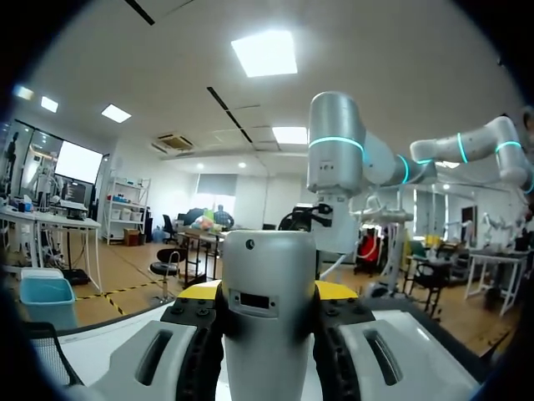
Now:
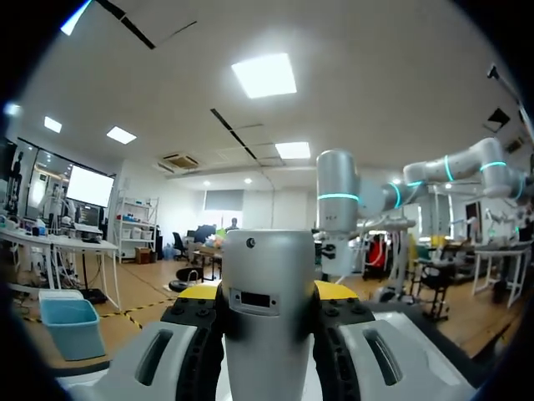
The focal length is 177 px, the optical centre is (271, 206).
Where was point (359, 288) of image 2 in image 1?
[349, 281]
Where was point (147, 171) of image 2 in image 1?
[140, 152]
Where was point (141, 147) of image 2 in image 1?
[135, 126]
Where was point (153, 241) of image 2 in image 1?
[142, 222]
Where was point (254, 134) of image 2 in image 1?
[251, 116]
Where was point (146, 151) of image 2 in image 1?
[140, 130]
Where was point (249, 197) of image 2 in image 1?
[242, 182]
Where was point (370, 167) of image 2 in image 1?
hidden
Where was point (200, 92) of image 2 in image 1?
[197, 69]
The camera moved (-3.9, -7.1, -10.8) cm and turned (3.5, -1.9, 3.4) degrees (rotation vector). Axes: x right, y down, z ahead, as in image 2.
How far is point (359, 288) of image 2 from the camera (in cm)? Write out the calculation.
In image 1: (349, 281)
Lens distortion: too large to triangulate
Depth: about 276.2 cm
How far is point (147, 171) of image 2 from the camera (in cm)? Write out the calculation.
In image 1: (140, 152)
Lens distortion: too large to triangulate
Depth: about 406.8 cm
